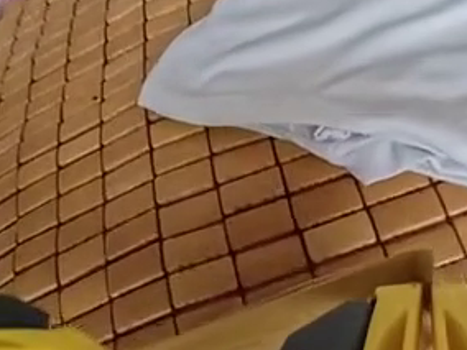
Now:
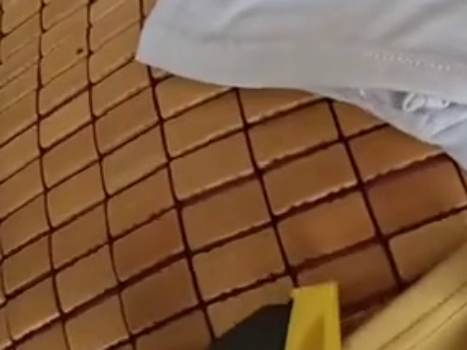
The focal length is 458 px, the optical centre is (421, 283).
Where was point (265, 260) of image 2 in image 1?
[215, 245]
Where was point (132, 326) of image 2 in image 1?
[111, 292]
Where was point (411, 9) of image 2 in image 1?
[333, 73]
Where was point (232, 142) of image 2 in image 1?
[201, 165]
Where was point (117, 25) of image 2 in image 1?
[125, 81]
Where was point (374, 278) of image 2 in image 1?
[290, 257]
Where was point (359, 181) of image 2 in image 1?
[286, 192]
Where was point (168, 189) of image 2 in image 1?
[151, 196]
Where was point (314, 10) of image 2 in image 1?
[265, 75]
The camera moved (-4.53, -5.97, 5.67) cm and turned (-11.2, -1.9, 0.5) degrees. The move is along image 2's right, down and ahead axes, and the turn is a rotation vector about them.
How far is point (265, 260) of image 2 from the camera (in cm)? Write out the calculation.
Same point in image 1: (215, 245)
Lens distortion: too large to triangulate
Estimated depth ≈ 18.8 cm
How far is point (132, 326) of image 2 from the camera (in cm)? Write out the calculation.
Same point in image 1: (111, 292)
Lens distortion: too large to triangulate
Estimated depth ≈ 18.6 cm
